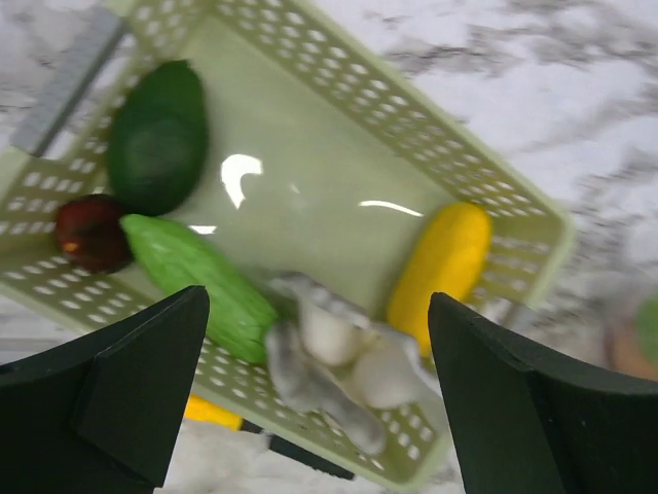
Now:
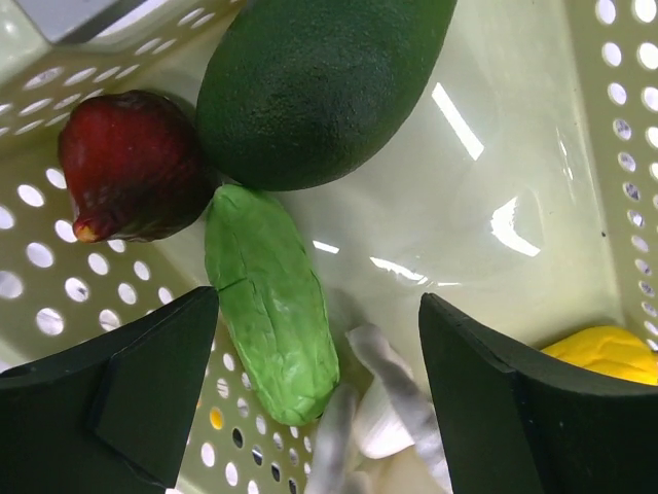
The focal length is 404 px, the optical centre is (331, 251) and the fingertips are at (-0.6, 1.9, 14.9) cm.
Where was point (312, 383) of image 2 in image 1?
[250, 316]
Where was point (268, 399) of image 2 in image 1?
[230, 342]
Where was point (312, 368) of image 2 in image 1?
[245, 307]
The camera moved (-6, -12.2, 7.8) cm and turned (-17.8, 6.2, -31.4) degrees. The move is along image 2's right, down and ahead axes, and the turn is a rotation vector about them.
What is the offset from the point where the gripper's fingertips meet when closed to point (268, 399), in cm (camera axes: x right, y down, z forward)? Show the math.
In image 1: (230, 342)
Lens distortion: small
Without the rotation = (230, 342) rotated by (17.8, -6.2, 31.4) degrees = (184, 142)
Disparity in y = 142 - 399 = -257 px
Pixels from centre = 142 - 251 = -109 px
Depth = (focal length · move down - pixels from centre · move ahead) / disparity = (404 · (-12.2) - (-109) · 7.8) / (-257) = (-4928.8 - (-850.2)) / (-257) = -4078.6 / (-257) = 15.9 cm
Right of the camera = (x - centre x) · depth / focal length = (268 - 331) · 15.9 / 404 = -2.5 cm
Down from the camera = (y - centre y) · depth / focal length = (399 - 251) · 15.9 / 404 = 5.8 cm
Offset = (right, down, depth) - fingertips = (-2.5, 5.8, 15.9) - (-0.6, 1.9, 14.9) = (-1.9, 3.9, 1.0) cm
Between the fingers? no
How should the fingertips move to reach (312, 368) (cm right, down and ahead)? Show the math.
In image 1: (245, 307)
Lens distortion: small
Without the rotation = (245, 307) rotated by (17.8, -6.2, 31.4) degrees = (214, 118)
Disparity in y = 118 - 368 = -250 px
Pixels from centre = 118 - 251 = -133 px
Depth = (focal length · move down - pixels from centre · move ahead) / disparity = (404 · (-12.2) - (-133) · 7.8) / (-250) = (-4928.8 - (-1037.4)) / (-250) = -3891.4 / (-250) = 15.6 cm
Right of the camera = (x - centre x) · depth / focal length = (312 - 331) · 15.6 / 404 = -0.7 cm
Down from the camera = (y - centre y) · depth / focal length = (368 - 251) · 15.6 / 404 = 4.5 cm
Offset = (right, down, depth) - fingertips = (-0.7, 4.5, 15.6) - (-0.6, 1.9, 14.9) = (-0.1, 2.6, 0.7) cm
Between the fingers? no
